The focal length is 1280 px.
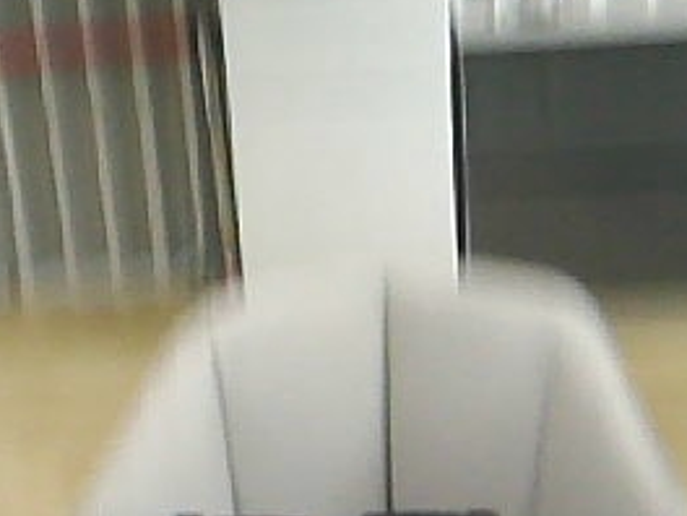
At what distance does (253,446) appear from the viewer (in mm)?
1054

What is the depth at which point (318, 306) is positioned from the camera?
1.094 meters

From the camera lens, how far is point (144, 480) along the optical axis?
39.96 inches

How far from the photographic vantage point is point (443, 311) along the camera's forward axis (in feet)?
3.483

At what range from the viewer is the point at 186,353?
1079 mm
